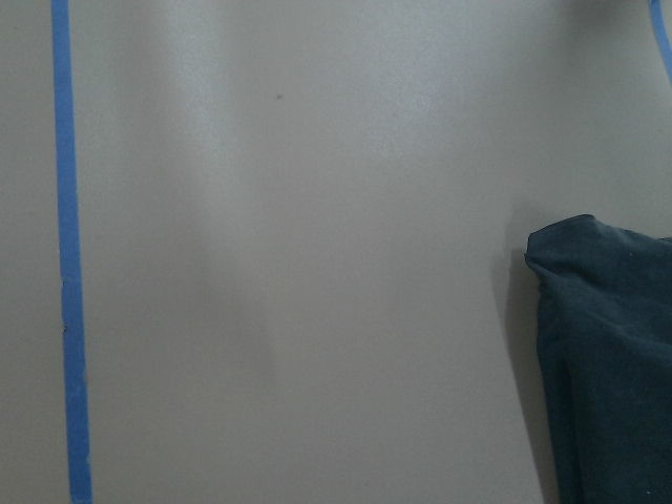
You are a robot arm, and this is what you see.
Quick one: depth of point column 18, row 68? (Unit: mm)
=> 280 mm.
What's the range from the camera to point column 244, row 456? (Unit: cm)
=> 24.7 cm.
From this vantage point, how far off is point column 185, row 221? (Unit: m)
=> 0.272 m.
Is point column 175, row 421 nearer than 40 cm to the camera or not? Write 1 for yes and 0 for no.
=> 1
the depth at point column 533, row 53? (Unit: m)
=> 0.333 m.
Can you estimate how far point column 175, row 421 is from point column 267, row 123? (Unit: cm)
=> 17.4 cm.
